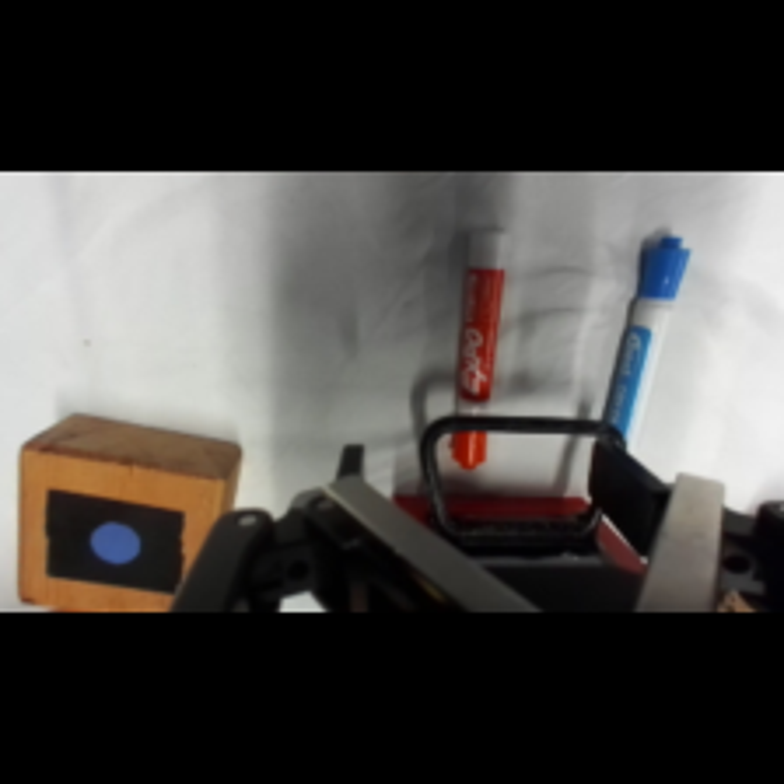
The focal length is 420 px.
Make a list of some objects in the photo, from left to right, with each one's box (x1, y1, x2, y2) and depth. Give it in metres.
1. wooden block: [18, 416, 242, 612]; 0.200 m
2. red marker: [452, 231, 504, 469]; 0.209 m
3. blue marker: [606, 238, 690, 448]; 0.215 m

